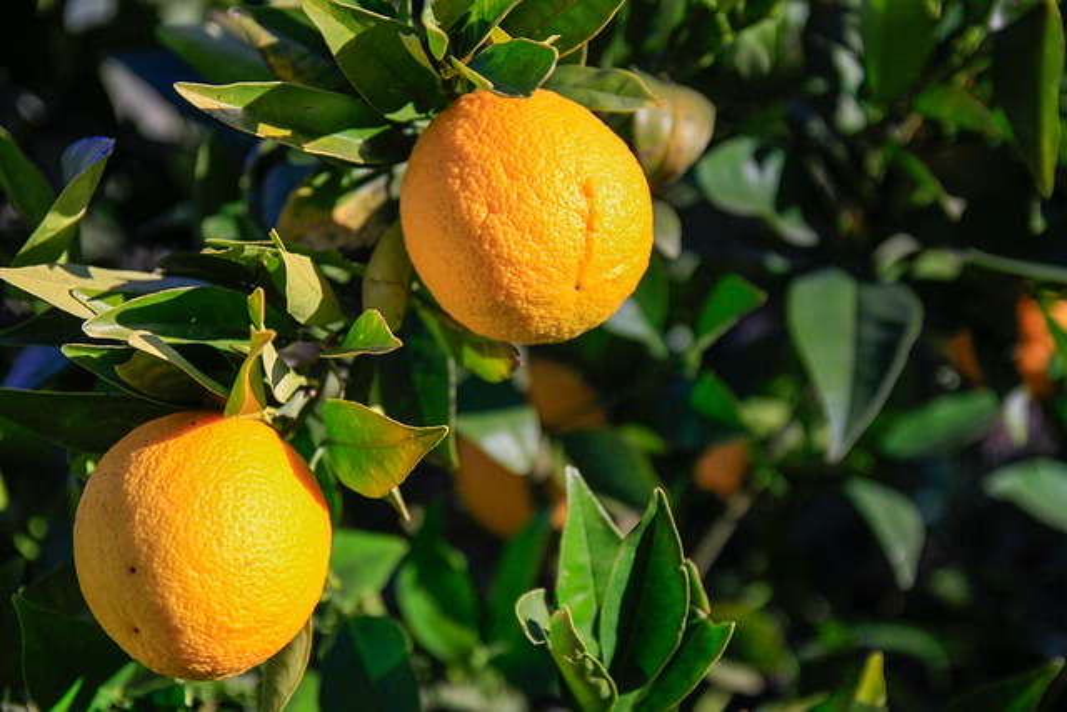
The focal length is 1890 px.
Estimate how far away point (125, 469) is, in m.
0.535
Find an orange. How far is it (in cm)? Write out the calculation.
Location: (200, 546)
Opposite edges: (197, 676), (204, 412)
Apparent size = sqrt((204 - 197)**2 + (676 - 412)**2) = 264 px
Real size ~ 7.4 cm
Distance = focal length * real size / apparent size = 1890 * 7.4 / 264 = 53.0 cm
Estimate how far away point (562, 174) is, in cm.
54.5
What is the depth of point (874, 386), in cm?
66.2
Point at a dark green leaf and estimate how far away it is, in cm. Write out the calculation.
Location: (302, 119)
Opposite edges: (175, 85), (409, 147)
Apparent size = sqrt((409 - 175)**2 + (147 - 85)**2) = 242 px
Real size ~ 7.4 cm
Distance = focal length * real size / apparent size = 1890 * 7.4 / 242 = 57.8 cm
